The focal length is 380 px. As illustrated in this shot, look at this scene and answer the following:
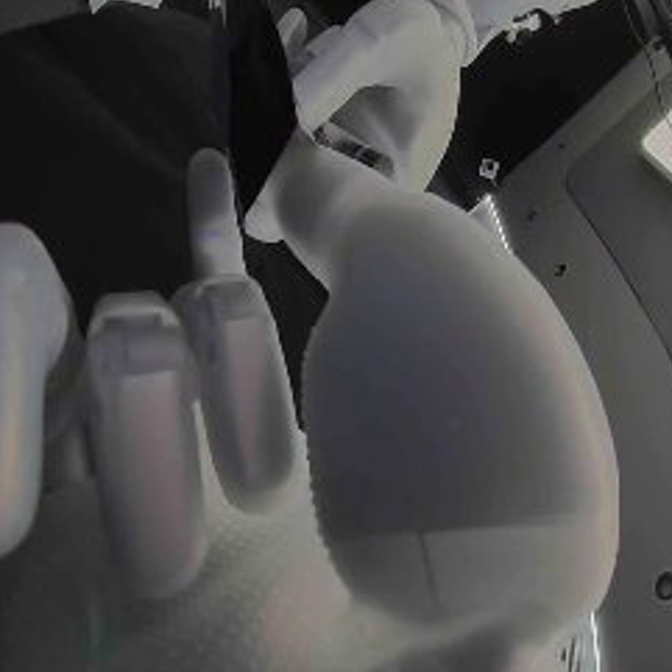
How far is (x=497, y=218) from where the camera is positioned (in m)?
2.503

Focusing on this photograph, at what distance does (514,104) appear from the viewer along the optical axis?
7.440ft

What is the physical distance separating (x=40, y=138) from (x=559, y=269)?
220.2cm

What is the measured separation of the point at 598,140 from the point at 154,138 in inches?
94.32

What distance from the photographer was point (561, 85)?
2.076 meters

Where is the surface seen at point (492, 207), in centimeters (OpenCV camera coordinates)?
(118.9, -73.8, 261.5)

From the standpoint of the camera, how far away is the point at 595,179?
5.874 feet

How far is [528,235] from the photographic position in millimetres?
2162

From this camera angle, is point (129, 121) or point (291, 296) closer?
point (129, 121)

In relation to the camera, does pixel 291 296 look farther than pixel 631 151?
No

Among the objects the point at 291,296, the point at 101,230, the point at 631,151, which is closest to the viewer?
the point at 101,230

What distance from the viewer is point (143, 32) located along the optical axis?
0.781m

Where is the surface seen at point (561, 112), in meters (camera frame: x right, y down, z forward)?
(1.636, -1.187, 2.183)

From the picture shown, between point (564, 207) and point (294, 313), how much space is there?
1.899m

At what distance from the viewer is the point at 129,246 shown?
0.576 m

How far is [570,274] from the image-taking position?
1.748 m

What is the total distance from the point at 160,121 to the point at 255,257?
343 mm
